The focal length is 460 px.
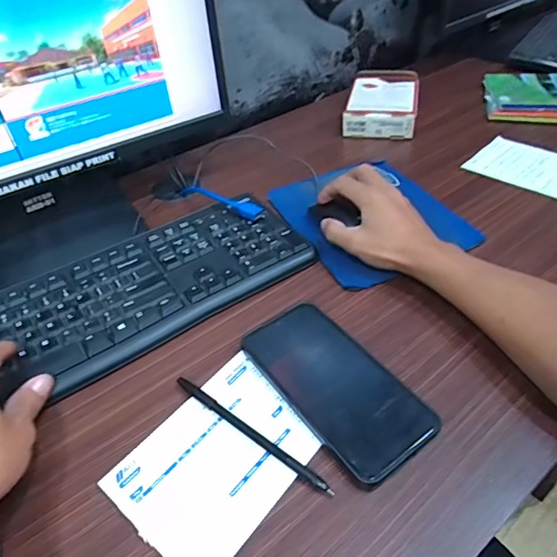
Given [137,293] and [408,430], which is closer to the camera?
[408,430]

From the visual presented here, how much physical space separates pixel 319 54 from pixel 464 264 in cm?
56.6

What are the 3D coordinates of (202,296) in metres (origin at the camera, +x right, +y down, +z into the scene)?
(-0.073, 0.018, 0.442)

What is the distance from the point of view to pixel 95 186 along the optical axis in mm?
606

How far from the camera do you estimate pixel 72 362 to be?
388 mm

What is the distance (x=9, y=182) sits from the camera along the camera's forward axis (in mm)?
486

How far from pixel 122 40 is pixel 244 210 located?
0.709ft

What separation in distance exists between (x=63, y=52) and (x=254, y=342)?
0.34m

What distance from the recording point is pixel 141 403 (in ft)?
1.22

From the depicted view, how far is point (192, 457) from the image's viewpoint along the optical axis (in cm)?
33.8

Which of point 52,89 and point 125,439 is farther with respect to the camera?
point 52,89

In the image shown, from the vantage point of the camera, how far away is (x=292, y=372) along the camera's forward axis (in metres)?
0.38

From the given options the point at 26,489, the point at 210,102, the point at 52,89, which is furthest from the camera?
the point at 210,102

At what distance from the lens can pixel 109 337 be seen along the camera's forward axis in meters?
0.41

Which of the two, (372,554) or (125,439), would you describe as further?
(125,439)

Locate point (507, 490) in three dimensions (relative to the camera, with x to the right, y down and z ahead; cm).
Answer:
(15.4, 14.2, 30.9)

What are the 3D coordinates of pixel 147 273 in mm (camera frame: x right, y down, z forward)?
(-133, -5, 467)

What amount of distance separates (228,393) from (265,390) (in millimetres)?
31

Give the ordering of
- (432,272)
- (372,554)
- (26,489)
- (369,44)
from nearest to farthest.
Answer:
(372,554), (26,489), (432,272), (369,44)

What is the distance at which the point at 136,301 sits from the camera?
43.8cm

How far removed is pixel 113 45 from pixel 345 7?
1.592 ft

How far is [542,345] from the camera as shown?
0.34 meters

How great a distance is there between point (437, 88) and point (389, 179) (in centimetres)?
55.6
